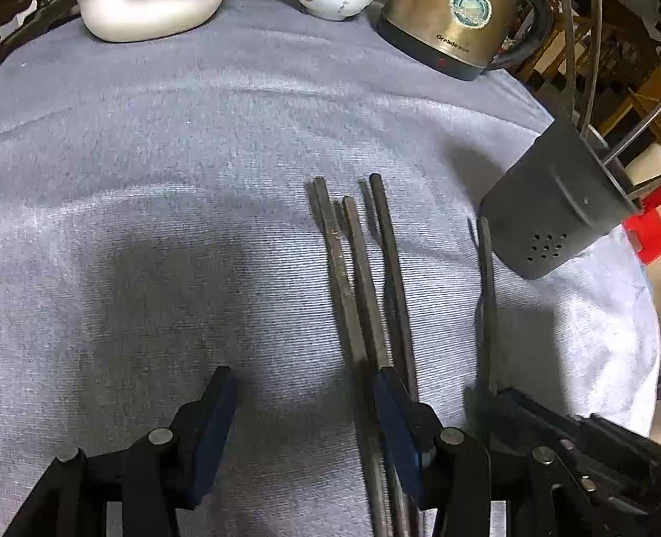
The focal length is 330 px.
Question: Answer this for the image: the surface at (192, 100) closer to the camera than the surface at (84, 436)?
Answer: Nope

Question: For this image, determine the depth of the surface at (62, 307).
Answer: 10.9 centimetres

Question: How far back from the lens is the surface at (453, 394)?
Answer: 14.7 centimetres

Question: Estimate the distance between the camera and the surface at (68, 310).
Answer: 11.0 centimetres

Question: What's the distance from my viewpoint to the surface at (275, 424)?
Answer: 11.9 centimetres

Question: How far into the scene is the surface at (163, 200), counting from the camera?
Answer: 14.6 centimetres

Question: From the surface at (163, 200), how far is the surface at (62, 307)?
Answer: 7.3 centimetres

